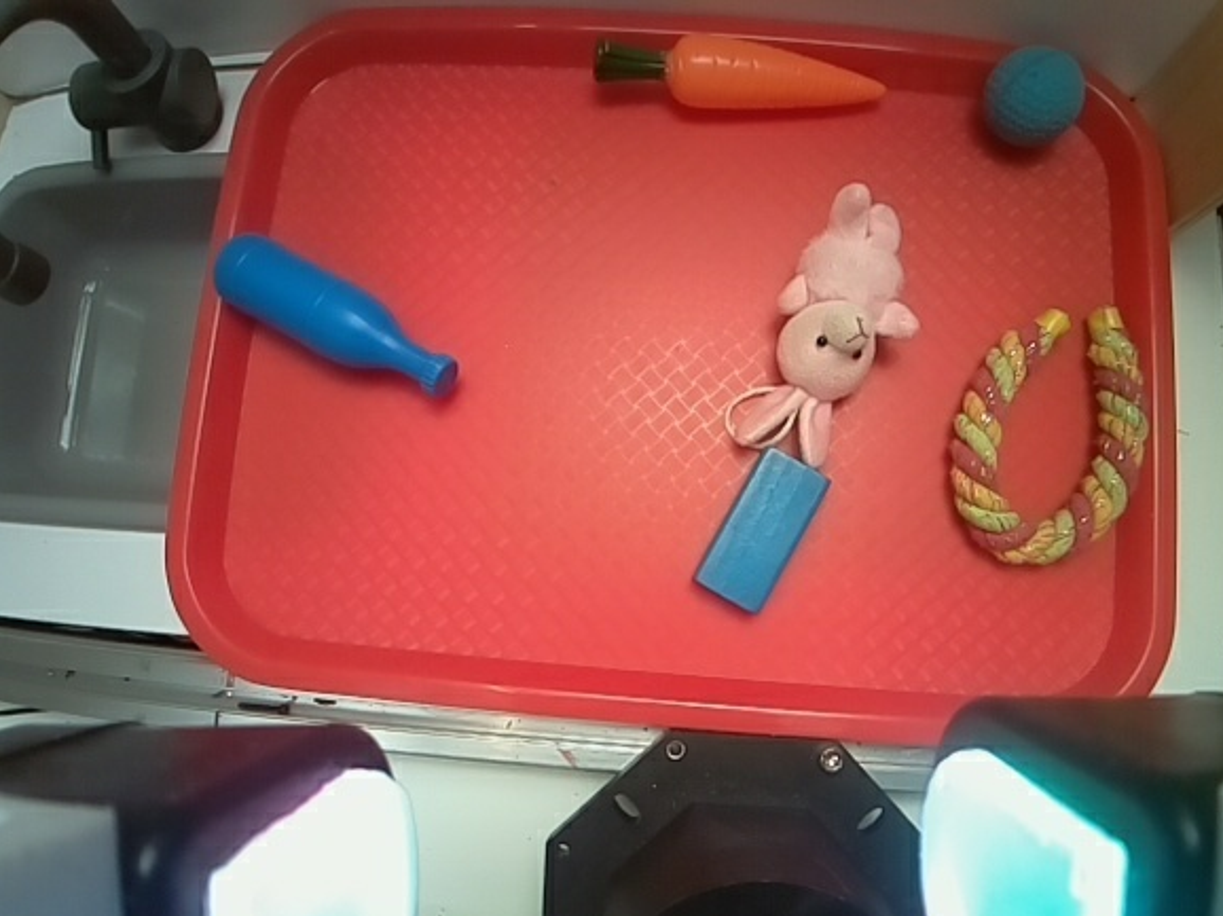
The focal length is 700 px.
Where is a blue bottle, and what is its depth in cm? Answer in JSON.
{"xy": [303, 301], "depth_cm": 31.0}
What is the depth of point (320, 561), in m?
0.33
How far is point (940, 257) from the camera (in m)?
0.34
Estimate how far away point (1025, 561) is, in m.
0.31
